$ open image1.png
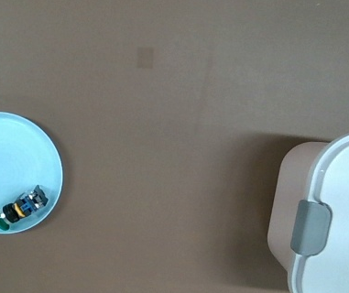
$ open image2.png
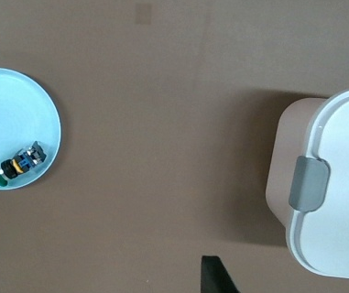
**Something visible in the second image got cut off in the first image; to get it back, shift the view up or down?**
down

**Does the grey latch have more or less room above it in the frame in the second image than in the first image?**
less

